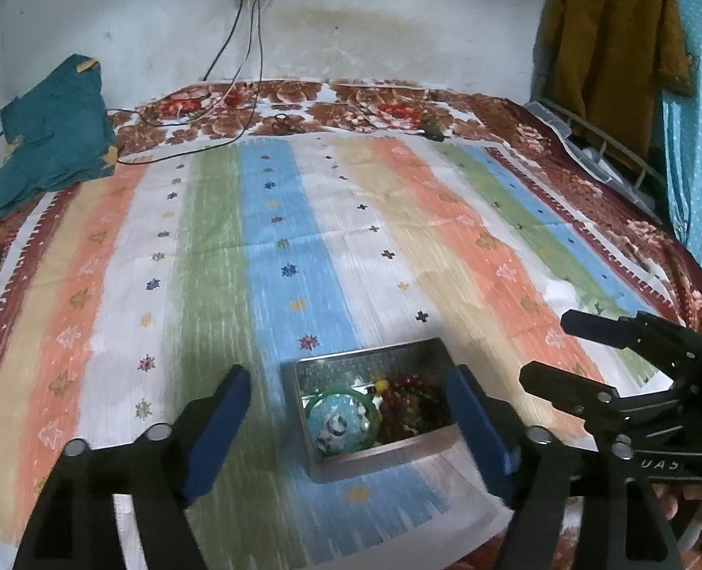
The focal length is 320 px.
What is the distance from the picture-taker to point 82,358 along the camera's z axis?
10.93 inches

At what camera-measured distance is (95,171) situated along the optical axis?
0.56 meters

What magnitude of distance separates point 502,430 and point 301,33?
1.13m

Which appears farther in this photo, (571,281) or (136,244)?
(571,281)

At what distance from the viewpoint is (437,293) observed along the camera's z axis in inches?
16.83

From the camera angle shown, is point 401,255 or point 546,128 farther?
point 546,128

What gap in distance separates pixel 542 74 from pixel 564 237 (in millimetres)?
993

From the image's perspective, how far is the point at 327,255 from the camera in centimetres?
45.3

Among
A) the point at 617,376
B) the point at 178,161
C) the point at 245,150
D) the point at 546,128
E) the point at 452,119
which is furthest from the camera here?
the point at 546,128

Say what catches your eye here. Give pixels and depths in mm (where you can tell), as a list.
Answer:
- small metal tin (426,446): 238 mm
- striped cloth (290,236): 477 mm
- teal garment (50,137)
- floral bedspread (343,106): 883 mm

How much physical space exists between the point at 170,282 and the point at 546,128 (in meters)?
1.38

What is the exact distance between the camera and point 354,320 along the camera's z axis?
383 mm

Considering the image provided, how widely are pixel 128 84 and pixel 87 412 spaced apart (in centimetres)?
102.9

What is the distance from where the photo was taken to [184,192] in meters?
0.53

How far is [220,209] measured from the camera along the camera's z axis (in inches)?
19.90

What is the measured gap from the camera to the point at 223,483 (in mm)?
225

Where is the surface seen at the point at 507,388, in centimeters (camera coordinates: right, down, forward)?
(18.3, 12.0, 33.0)

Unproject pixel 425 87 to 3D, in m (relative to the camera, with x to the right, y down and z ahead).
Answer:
(0.283, -0.748, 1.032)
